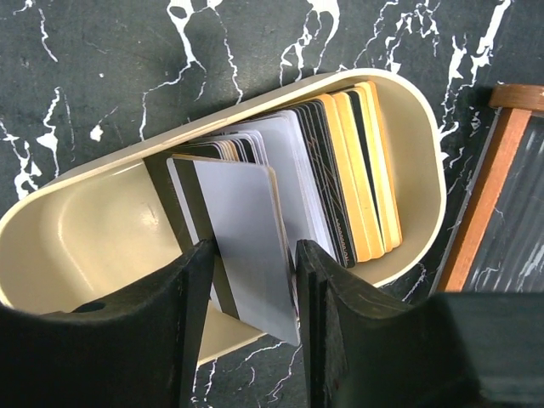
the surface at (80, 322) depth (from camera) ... 44 mm
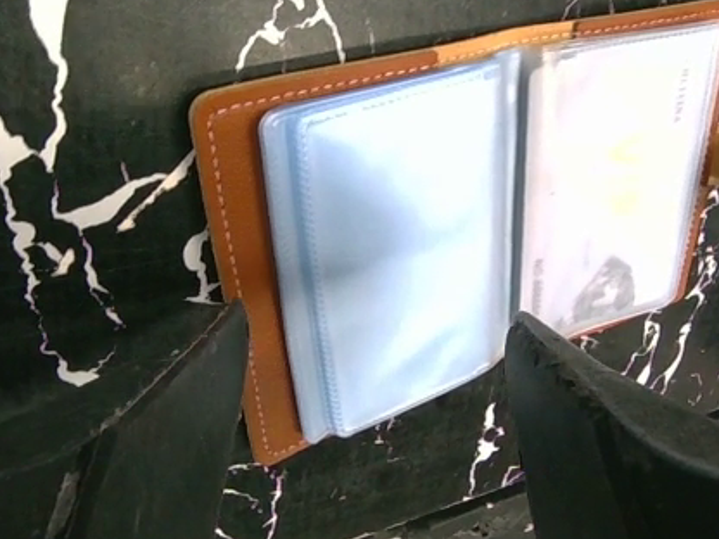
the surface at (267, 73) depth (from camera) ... 142 mm
